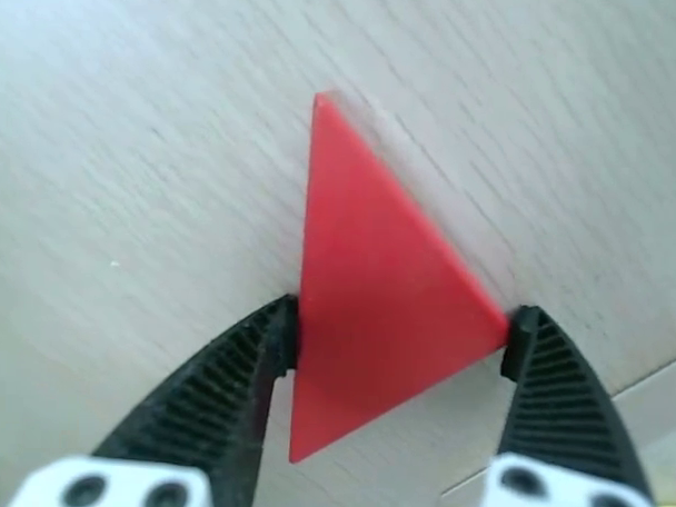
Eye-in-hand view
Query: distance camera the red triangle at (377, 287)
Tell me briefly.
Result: 0.112m from the camera.
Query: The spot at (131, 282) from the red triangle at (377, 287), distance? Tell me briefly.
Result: Approximately 0.057m.
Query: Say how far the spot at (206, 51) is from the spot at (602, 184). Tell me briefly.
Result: approx 0.082m
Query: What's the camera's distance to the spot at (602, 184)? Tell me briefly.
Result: 0.103m.
